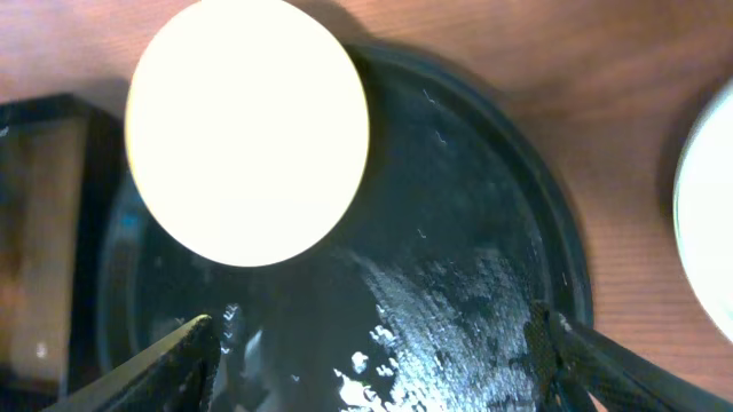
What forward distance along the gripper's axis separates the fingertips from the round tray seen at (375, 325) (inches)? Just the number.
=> 4.8
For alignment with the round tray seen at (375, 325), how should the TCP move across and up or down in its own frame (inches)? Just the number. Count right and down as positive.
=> (0.3, 4.2)
